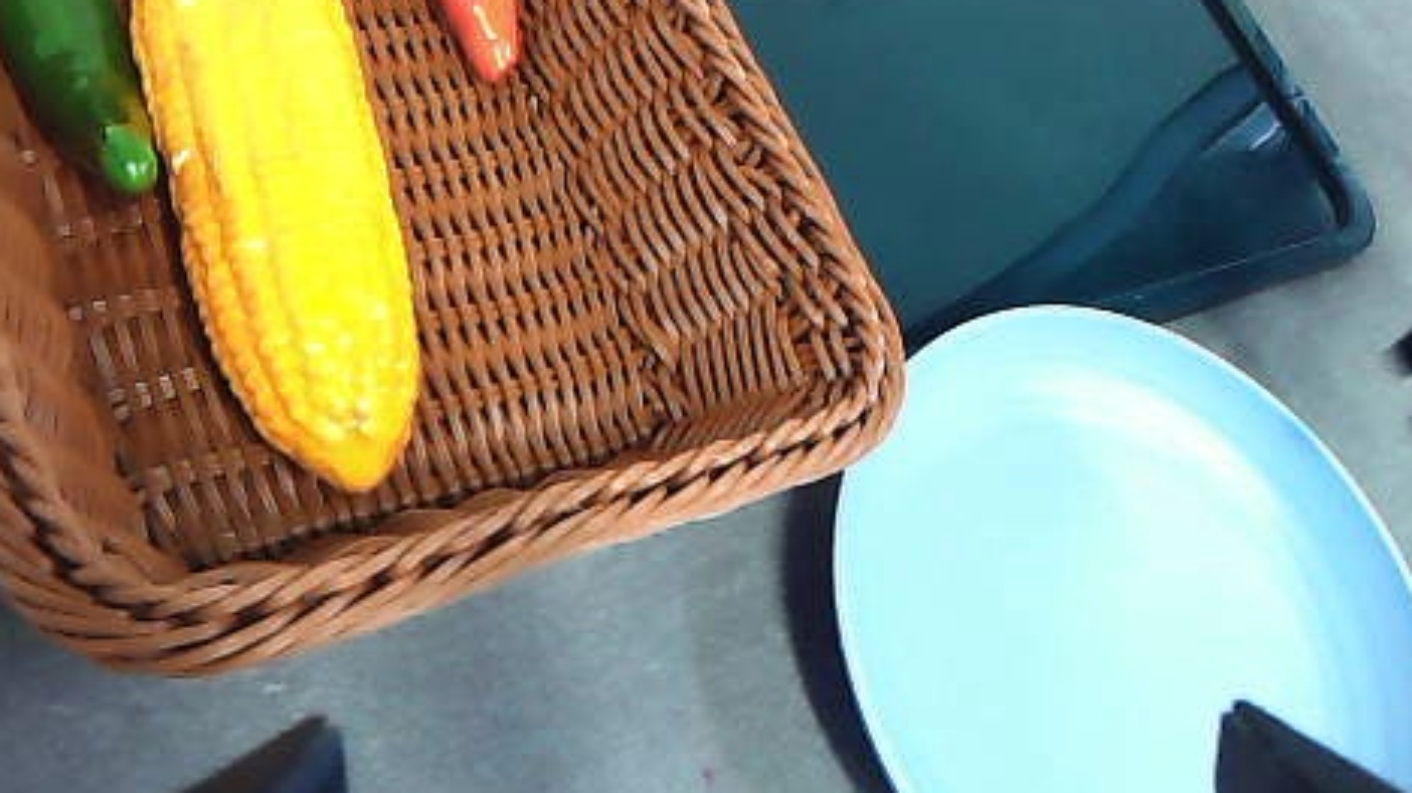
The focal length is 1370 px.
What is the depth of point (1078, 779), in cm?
37.2
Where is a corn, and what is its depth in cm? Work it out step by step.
Position in the image: (242, 40)
Opposite edges: (181, 233), (386, 184)
Span in pixels = sqrt((386 - 181)^2 + (233 - 184)^2) = 211 px
Actual span: about 4.4 cm
Distance from the camera = focal length * actual span / span in pixels = 1370 * 4.4 / 211 = 28.6 cm
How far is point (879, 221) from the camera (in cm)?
43.5
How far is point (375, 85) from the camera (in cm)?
37.6
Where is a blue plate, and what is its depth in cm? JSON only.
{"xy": [1102, 544], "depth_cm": 41.3}
